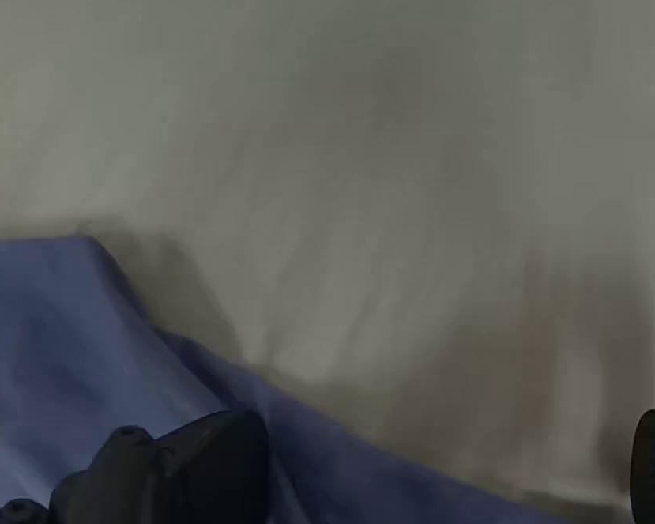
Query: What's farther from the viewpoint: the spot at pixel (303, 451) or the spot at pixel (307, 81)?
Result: the spot at pixel (307, 81)
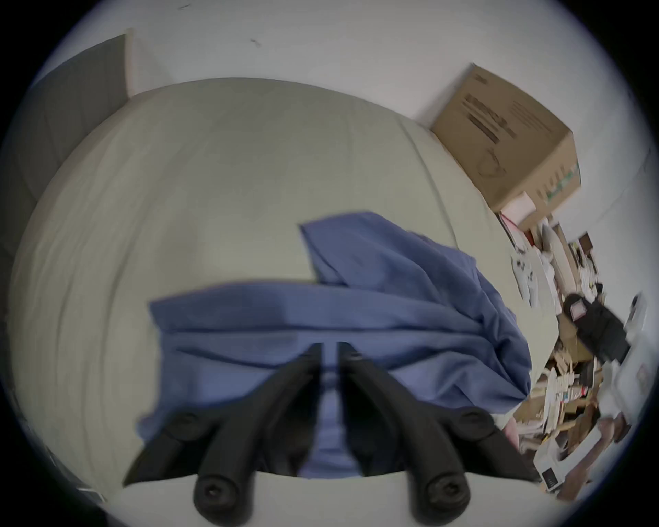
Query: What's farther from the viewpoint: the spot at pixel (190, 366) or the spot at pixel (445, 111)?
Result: the spot at pixel (445, 111)
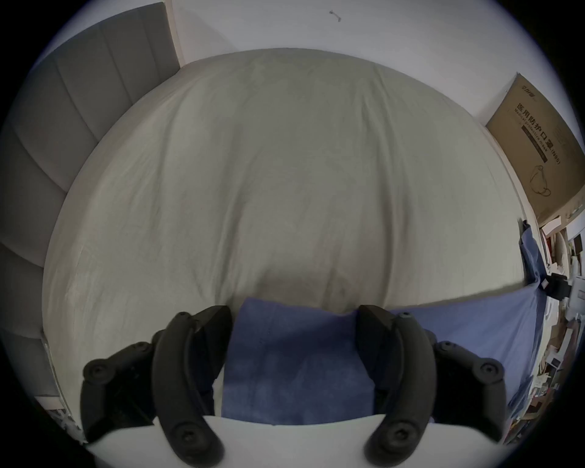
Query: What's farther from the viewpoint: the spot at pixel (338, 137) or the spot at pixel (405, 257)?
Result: the spot at pixel (338, 137)
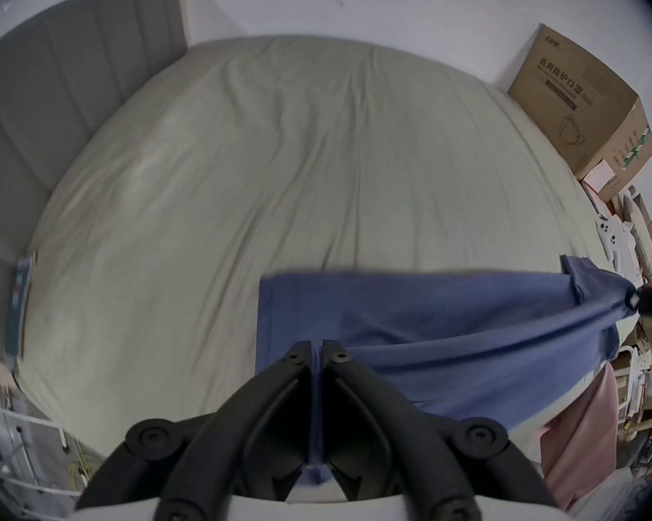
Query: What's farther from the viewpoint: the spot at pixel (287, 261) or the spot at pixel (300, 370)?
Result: the spot at pixel (287, 261)
